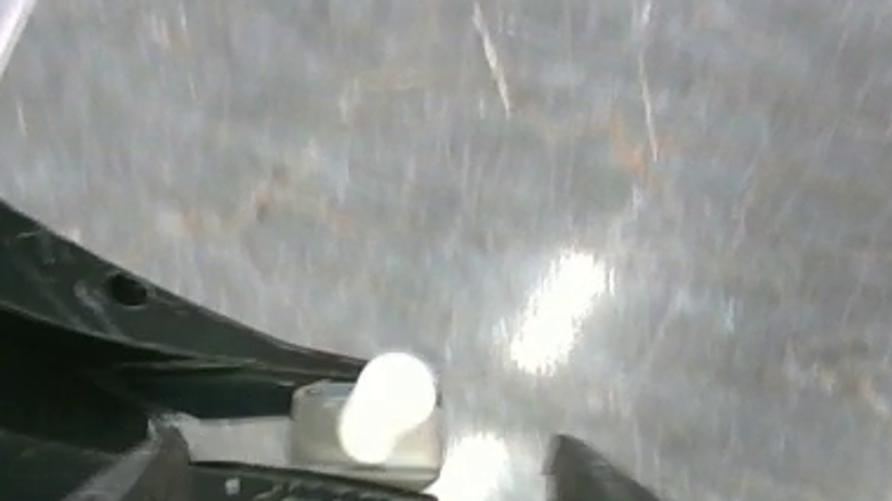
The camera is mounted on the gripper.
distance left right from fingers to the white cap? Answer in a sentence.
My estimate is 0.5 cm to the right.
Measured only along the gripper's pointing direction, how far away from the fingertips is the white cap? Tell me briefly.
Looks like 2.7 cm.
